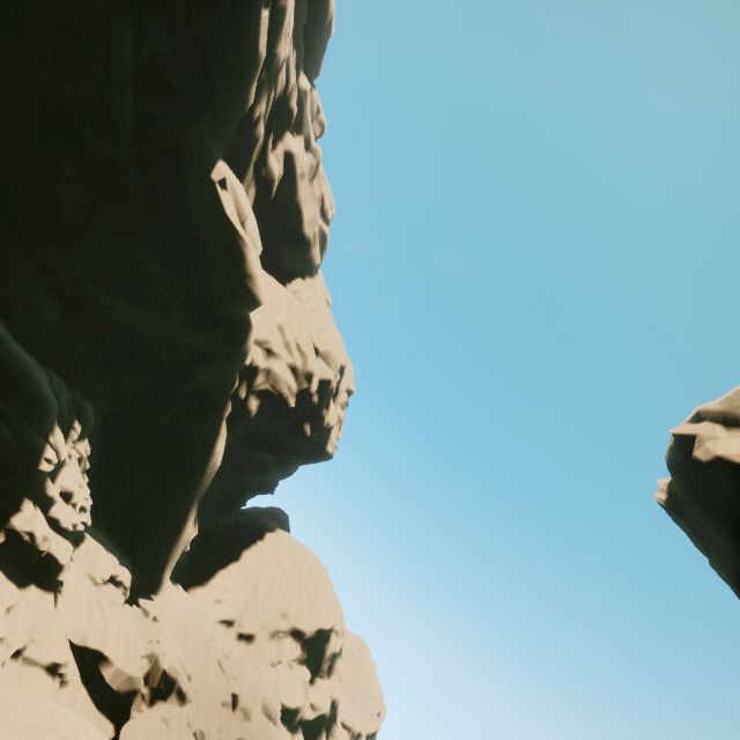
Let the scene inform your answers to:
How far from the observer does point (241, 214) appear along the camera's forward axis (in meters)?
20.9

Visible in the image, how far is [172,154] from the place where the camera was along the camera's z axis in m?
17.4

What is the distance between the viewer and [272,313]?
34.1 metres

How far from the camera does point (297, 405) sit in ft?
120

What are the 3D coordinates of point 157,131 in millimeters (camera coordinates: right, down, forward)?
(-9354, -10527, 16312)

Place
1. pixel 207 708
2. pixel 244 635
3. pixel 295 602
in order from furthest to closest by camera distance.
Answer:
pixel 295 602 > pixel 244 635 > pixel 207 708

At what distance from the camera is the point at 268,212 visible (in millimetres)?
38156

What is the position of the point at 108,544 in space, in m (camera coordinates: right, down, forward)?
(-12.83, 8.52, 18.12)

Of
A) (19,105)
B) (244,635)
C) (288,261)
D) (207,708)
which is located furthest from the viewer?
(288,261)

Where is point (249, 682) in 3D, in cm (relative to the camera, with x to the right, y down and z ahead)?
(-716, 1853, 2192)

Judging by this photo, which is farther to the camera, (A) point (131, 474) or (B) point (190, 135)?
(A) point (131, 474)

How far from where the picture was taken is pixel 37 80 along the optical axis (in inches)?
480

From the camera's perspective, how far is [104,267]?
16.9 metres

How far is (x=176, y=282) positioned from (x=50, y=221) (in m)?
5.87

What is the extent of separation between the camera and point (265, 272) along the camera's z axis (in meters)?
38.1

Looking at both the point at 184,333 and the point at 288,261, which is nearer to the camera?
the point at 184,333

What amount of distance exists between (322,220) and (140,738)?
49.0 m

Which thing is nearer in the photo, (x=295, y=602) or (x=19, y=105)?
(x=19, y=105)

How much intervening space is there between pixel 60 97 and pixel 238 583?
31.9 meters

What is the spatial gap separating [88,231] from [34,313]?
396 centimetres

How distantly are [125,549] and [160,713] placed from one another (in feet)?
28.6

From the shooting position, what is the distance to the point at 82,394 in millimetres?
17016

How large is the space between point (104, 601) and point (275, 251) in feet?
124
